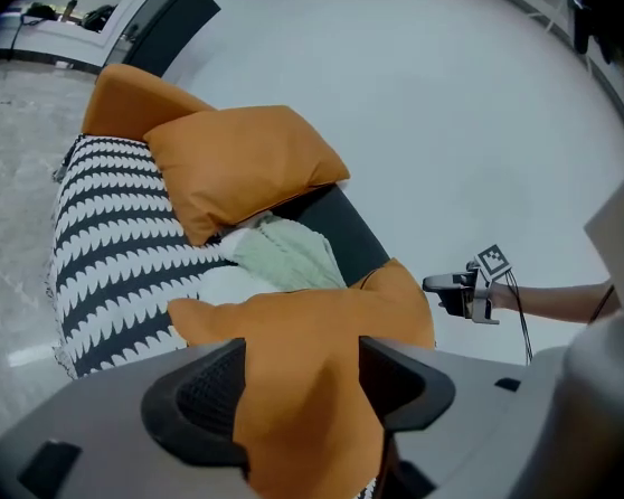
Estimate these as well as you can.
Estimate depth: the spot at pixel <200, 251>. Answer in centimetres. ~29.9 cm
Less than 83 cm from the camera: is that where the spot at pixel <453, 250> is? yes
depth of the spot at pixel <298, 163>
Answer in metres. ~0.429 m
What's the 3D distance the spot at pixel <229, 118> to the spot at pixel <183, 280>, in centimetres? ~43.2 cm
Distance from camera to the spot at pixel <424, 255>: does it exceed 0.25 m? yes
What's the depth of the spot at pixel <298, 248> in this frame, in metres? ~0.378 m
